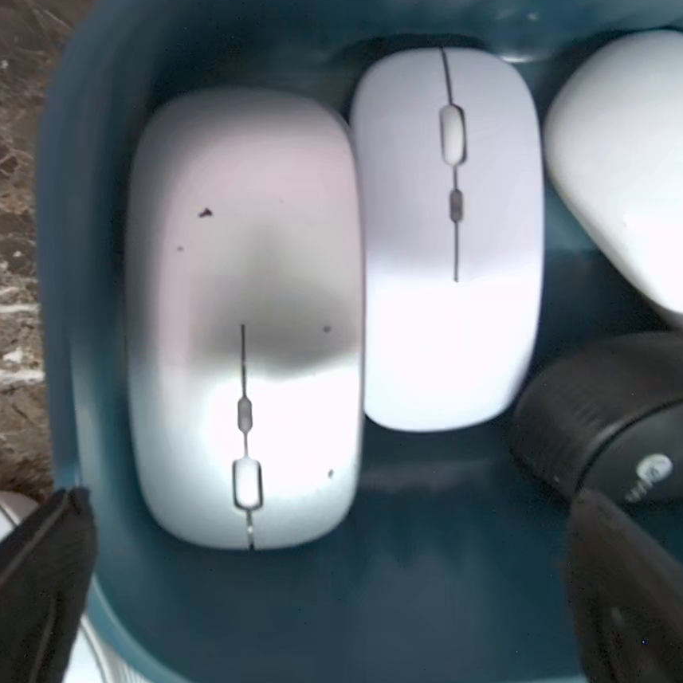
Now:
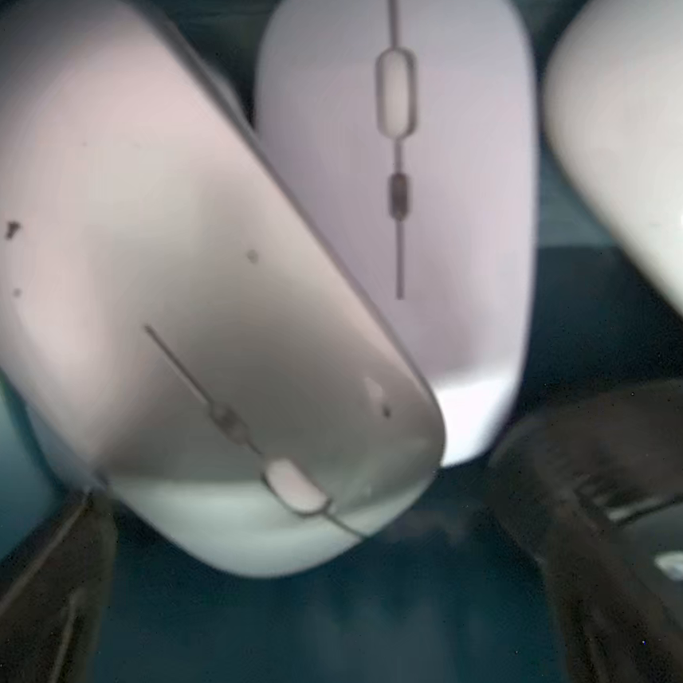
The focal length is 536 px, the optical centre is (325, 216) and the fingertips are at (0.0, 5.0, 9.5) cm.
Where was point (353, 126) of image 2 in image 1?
[425, 156]
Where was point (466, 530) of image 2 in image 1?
[488, 481]
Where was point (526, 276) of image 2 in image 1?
[538, 264]
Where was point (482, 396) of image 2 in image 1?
[509, 360]
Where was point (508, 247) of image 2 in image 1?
[525, 244]
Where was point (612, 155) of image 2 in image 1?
[590, 178]
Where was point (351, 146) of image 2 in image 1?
[423, 170]
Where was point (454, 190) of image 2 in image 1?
[491, 203]
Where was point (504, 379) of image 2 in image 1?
[523, 345]
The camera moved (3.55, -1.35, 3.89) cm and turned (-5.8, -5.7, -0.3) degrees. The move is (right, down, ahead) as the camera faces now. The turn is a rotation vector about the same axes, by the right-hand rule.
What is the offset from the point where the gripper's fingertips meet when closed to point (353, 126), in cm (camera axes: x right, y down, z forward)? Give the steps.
Same point in image 1: (425, 156)
Lens distortion: small
With the camera's turn undone = (425, 156) rotated by (5.8, 5.7, 0.3) degrees = (484, 99)
Shift in x = 484 - 353 = 131 px
Pixels from centre = 484 - 325 = 159 px
Depth = (focal length * move right - pixels from centre * move ahead) / shift = (536 * 3.55 - 159 * 3.89) / 131 = (1902.8 - 618.51) / 131 = 1284.29 / 131 = 9.8 cm
Right of the camera = (x - centre x) * depth / focal length = (353 - 325) * 9.8 / 536 = 0.5 cm
Down from the camera = (y - centre y) * depth / focal length = (126 - 216) * 9.8 / 536 = -1.6 cm
Offset = (right, down, depth) - fingertips = (0.5, -1.6, 9.8) - (0.0, 5.0, 9.5) = (0.5, -6.6, 0.3) cm
Would closing now pinch that exact spot? no
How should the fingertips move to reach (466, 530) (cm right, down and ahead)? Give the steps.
Same point in image 1: (488, 481)
Lens distortion: small
With the camera's turn undone = (488, 481) rotated by (5.8, 5.7, 0.3) degrees = (538, 425)
Shift in y = 425 - 530 = -105 px
Pixels from centre = 425 - 216 = 209 px
Depth = (focal length * move down - pixels from centre * move ahead) / shift = (536 * (-1.35) - 209 * 3.89) / (-105) = (-723.6 - 813.01) / (-105) = -1536.61 / (-105) = 14.6 cm
Right of the camera ≈ 3.9 cm
Down from the camera ≈ 8.0 cm
Offset = (right, down, depth) - fingertips = (3.9, 8.0, 14.6) - (0.0, 5.0, 9.5) = (3.9, 3.0, 5.1) cm
Would closing now pinch that exact spot? no
